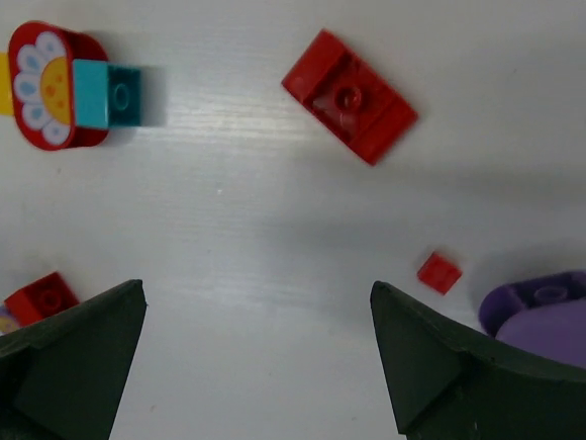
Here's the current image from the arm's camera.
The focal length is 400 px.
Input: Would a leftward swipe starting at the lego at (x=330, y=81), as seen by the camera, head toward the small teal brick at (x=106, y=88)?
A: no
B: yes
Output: B
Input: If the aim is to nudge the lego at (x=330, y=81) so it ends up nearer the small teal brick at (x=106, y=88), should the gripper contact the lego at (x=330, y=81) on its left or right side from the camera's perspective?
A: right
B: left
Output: A
